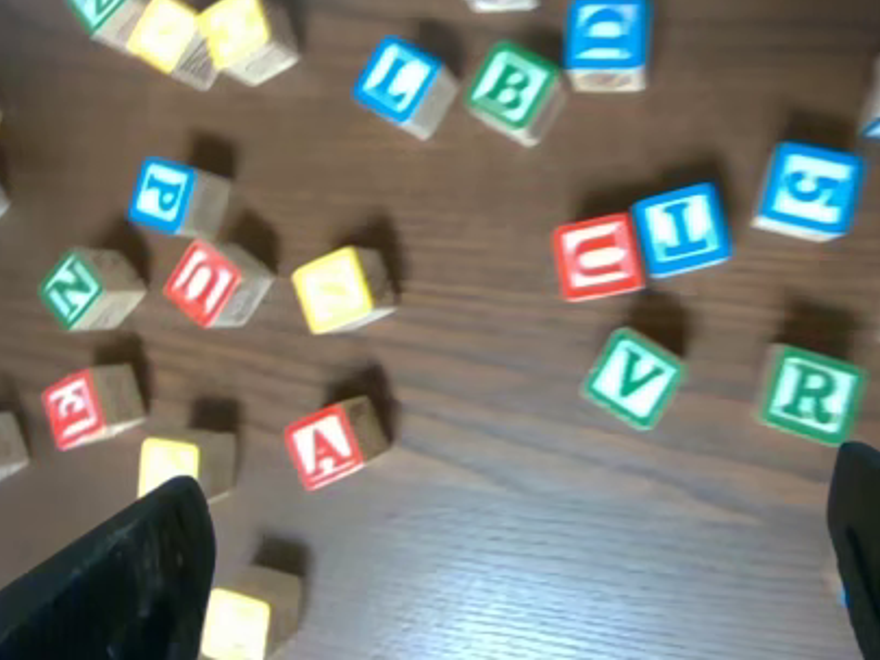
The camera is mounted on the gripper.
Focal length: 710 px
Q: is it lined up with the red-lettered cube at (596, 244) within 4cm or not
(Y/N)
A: N
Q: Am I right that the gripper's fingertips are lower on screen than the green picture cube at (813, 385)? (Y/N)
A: Y
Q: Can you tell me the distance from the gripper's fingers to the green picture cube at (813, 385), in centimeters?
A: Roughly 19.9cm
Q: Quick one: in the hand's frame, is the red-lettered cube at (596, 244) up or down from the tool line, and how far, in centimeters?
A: 3.7cm down
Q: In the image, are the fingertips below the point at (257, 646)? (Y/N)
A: N
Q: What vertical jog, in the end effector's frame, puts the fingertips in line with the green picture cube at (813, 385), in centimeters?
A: 7.5cm down
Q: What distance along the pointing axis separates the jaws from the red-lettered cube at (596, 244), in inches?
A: Roughly 7.3in
